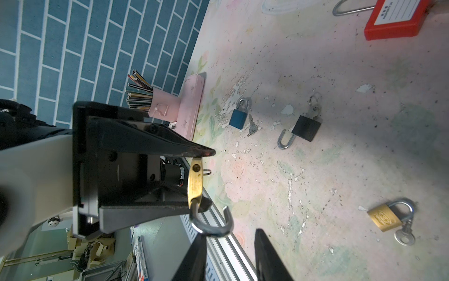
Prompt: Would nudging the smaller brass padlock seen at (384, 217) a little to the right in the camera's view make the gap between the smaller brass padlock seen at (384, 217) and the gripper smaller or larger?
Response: Larger.

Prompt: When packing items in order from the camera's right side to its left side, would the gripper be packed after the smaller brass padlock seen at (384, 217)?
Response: Yes.

